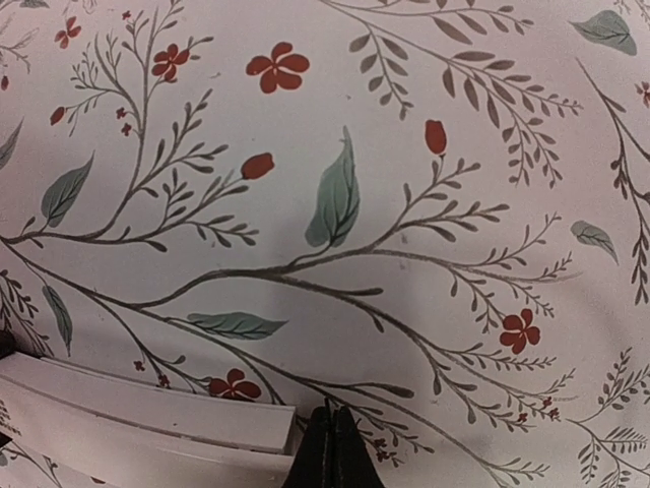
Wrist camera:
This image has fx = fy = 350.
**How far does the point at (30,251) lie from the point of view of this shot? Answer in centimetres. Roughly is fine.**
approximately 10 cm

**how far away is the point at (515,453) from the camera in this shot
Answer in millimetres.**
approximately 93 mm

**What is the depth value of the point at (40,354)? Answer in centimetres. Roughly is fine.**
approximately 10 cm

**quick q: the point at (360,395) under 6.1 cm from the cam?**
no

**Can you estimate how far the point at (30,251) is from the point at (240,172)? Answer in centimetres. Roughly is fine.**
approximately 9 cm

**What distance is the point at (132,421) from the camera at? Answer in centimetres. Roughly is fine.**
approximately 8 cm

